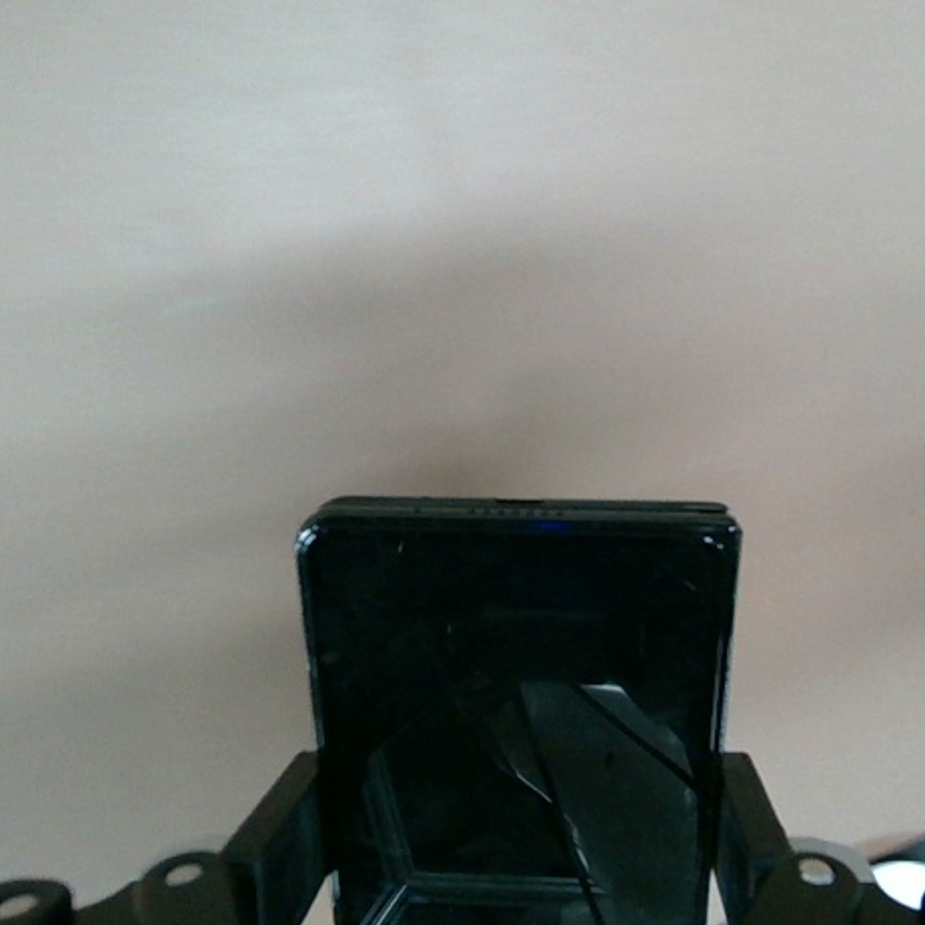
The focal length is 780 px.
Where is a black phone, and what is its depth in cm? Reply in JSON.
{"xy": [517, 655], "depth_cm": 14.3}
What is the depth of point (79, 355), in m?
0.262
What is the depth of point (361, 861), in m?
0.151
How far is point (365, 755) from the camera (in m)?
0.148
